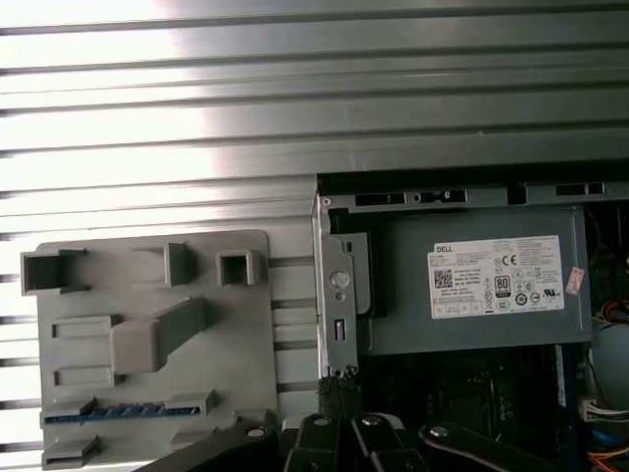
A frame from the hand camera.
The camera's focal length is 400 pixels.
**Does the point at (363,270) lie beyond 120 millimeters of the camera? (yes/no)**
yes

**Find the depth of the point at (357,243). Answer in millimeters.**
210 millimeters.

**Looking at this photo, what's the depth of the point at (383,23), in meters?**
Approximately 0.390 meters.

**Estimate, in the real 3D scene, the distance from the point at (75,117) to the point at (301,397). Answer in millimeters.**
The distance is about 348 millimeters.

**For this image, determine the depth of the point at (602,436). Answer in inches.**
About 13.1 inches from the camera.

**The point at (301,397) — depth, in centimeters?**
About 37.3 centimeters from the camera.

